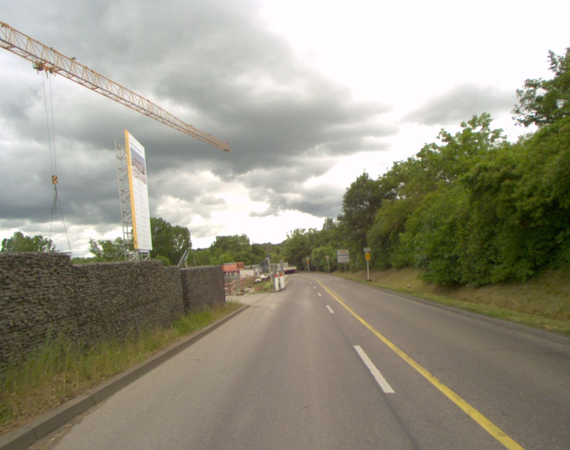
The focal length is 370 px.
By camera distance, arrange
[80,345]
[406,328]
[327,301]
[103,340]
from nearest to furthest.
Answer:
[80,345] → [103,340] → [406,328] → [327,301]

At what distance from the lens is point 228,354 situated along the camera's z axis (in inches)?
302

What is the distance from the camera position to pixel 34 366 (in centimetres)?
464

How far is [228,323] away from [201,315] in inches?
37.6

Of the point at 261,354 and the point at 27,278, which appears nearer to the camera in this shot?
the point at 27,278

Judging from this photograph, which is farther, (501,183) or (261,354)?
(501,183)

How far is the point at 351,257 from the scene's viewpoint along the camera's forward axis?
5330 cm

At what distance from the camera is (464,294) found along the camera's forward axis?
14298 mm

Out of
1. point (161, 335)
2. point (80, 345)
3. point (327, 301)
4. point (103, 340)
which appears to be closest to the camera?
point (80, 345)

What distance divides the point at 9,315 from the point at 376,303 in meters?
13.9

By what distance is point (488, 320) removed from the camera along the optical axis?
30.2 feet

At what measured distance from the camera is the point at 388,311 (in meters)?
13.2

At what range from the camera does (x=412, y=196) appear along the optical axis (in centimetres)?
2686

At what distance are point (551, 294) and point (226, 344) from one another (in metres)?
9.01

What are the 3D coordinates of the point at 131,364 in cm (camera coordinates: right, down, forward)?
(-270, 248, 641)

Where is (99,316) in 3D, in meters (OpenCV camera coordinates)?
(-3.39, 1.71, 6.80)

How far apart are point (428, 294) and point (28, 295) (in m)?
16.7

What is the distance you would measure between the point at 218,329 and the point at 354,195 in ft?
96.1

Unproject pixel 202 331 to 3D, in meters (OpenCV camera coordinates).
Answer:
(-2.35, 3.10, 10.46)

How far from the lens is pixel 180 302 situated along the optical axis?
1177cm

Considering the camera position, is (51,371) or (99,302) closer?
(51,371)

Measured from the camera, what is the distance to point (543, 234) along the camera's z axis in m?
10.6

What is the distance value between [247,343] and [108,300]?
327 cm
